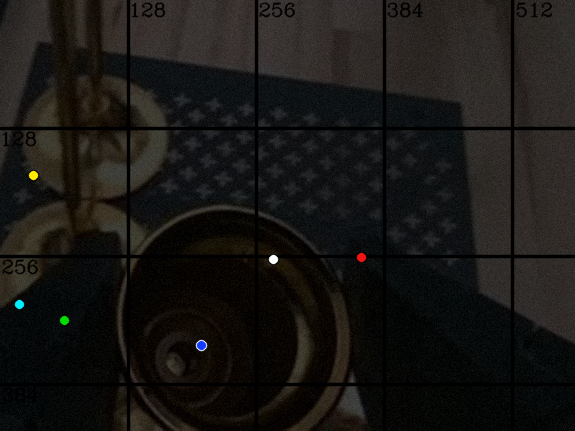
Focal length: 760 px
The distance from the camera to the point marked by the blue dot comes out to 4.5 inches.
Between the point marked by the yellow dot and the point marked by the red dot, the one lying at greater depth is the point marked by the yellow dot.
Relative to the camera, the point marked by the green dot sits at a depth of 3.0 inches.
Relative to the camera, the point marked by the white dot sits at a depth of 4.4 inches.
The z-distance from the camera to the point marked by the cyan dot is 3.1 inches.
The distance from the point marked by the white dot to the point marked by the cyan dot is 1.7 inches.
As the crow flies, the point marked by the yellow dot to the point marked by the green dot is 10.6 inches.
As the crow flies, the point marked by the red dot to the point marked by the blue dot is 1.2 inches.
